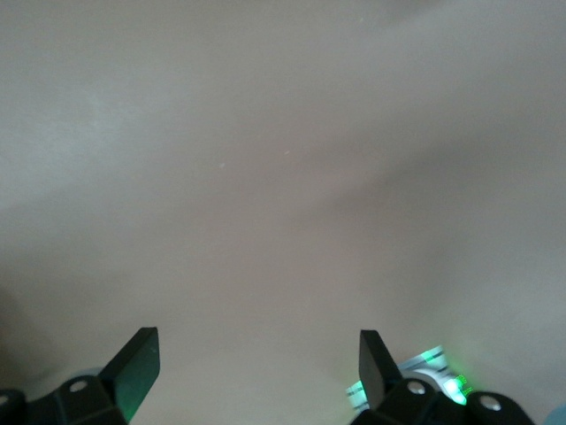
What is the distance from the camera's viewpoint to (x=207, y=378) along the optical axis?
0.610 metres

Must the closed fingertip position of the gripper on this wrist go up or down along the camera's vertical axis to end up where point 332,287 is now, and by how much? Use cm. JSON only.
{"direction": "down", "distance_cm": 6.6}

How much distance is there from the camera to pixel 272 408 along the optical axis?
644 millimetres

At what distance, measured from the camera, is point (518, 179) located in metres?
0.573

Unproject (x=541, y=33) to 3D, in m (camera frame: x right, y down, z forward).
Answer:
(0.387, -0.273, 0.513)

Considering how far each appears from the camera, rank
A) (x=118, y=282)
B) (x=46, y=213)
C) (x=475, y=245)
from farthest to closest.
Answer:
(x=475, y=245)
(x=118, y=282)
(x=46, y=213)

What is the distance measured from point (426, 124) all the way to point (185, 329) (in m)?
0.518

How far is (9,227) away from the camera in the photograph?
1.648 ft

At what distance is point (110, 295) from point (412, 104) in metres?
0.562

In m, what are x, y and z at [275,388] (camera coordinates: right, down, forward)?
(-0.018, 0.324, 0.632)

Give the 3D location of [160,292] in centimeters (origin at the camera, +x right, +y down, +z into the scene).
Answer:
(-20.3, 12.8, 55.6)

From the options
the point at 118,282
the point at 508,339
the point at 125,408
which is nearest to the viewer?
the point at 125,408

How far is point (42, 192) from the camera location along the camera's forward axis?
0.495 metres

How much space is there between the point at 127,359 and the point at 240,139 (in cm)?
41.7

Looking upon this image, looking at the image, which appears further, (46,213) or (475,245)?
(475,245)

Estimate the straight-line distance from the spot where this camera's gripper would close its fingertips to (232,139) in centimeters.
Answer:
38.7

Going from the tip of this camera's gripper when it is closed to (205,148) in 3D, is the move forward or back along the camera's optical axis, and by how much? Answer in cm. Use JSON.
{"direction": "forward", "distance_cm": 34.0}

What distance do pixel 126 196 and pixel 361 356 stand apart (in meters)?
0.462

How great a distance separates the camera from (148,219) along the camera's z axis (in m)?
0.523

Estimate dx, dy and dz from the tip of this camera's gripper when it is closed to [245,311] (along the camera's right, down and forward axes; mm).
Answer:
(-57, 106, 419)

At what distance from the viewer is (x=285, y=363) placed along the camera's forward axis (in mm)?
620

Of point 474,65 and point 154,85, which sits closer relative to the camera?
point 154,85

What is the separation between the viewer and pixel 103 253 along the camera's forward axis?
1.735 ft

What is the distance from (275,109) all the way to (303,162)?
3.51 inches

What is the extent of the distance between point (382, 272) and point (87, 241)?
48.1 centimetres

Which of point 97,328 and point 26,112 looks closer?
point 26,112

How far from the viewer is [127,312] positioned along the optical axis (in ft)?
1.837
